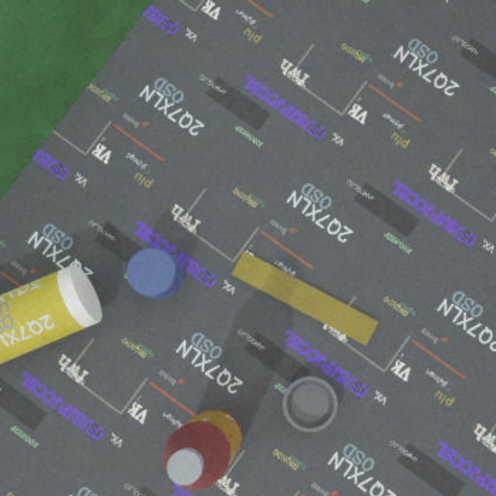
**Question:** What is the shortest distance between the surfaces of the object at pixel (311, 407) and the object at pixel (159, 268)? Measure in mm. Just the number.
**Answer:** 169

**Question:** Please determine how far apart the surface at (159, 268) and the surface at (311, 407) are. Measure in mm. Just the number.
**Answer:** 229

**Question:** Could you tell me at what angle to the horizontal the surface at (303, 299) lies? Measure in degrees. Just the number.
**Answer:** 0

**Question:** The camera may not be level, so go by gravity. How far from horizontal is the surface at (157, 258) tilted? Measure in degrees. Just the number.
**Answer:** 1

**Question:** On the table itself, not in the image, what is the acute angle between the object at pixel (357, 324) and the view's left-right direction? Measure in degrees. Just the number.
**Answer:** 28

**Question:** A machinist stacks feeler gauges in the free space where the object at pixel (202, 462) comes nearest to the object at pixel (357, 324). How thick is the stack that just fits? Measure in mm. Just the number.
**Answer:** 141

